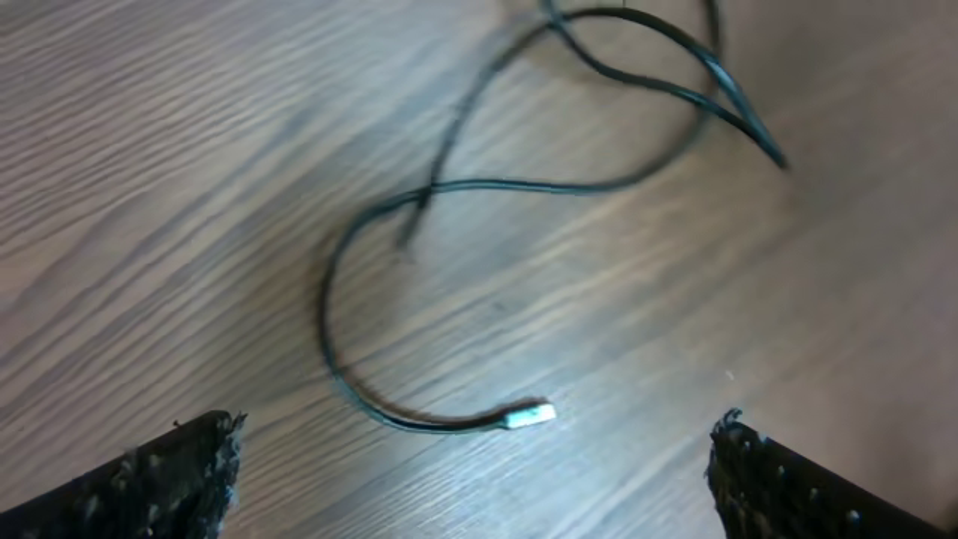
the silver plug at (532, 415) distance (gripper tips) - 0.205m
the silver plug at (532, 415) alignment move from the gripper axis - 0.031m right; 0.133m down
